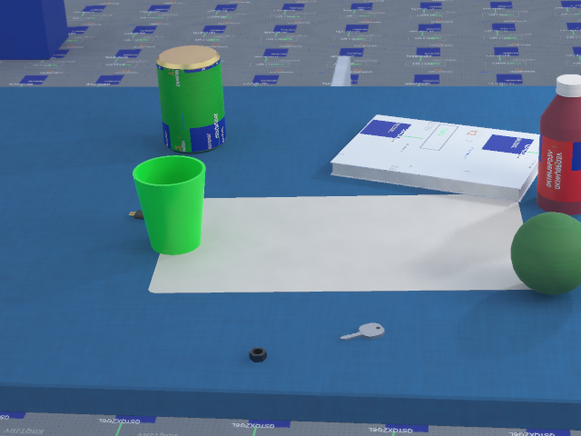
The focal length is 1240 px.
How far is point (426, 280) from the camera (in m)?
1.16
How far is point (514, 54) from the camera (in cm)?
423.1
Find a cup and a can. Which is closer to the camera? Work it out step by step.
Cup: at (172, 203), depth ~ 119.0 cm
Can: at (192, 99), depth ~ 141.1 cm
Compare the depths: 119.0 < 141.1
Closer to the camera: cup
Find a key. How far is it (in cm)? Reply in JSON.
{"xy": [366, 331], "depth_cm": 107.6}
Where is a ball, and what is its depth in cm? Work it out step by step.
Position in the image: (548, 253)
Endpoints: (545, 213), (545, 293)
Size in the image = 293 - 213 = 80 px
Actual size ~ 7.2 cm
Depth = focal length * actual size / size in the image = 1240 * 7.2 / 80 = 111.6 cm
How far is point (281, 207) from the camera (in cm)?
130.9
